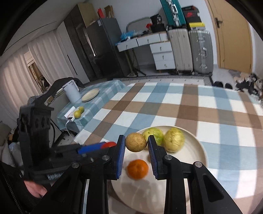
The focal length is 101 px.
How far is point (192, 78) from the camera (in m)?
1.31
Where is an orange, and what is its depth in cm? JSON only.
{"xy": [137, 169], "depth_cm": 16.9}
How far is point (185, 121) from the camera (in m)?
0.26
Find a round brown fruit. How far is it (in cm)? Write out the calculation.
Pixel: (135, 142)
Opposite edges: (131, 132), (139, 151)
Size in pixels = √((139 - 131)² + (151 - 132)²) = 21 px
Real size ≈ 2.7 cm
Distance from the camera = focal length · real size / size in pixels = 101 · 2.7 / 21 = 13.0 cm
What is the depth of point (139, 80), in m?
1.75
